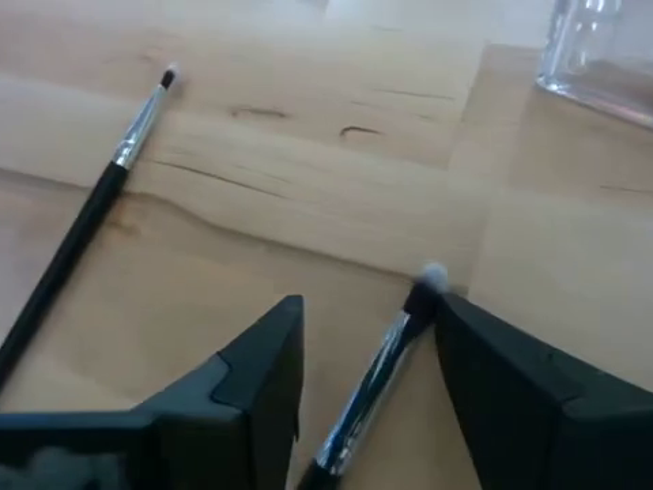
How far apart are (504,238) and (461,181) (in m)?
0.019

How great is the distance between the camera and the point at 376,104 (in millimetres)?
132

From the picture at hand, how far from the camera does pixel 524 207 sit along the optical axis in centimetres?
11.3

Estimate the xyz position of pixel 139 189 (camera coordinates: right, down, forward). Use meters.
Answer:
(-0.061, -0.018, 0.145)

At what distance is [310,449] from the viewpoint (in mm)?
109

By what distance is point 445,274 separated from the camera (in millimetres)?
113

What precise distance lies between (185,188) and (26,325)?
0.212 ft

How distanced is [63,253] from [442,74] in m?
0.130

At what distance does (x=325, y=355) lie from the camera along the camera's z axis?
115mm

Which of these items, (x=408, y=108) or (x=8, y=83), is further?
(x=8, y=83)

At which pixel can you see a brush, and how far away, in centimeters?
[378,374], 11.0 centimeters

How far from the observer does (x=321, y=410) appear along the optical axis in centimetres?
11.1

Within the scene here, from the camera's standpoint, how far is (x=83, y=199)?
0.149 meters

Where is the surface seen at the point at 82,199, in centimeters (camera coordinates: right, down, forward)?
(-8.2, -1.5, 14.9)

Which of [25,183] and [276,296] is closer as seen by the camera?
[276,296]

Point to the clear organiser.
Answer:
(640, 61)

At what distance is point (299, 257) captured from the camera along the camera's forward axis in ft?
0.408

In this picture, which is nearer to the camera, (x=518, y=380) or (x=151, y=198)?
(x=518, y=380)

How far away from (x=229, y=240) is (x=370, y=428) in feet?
0.213
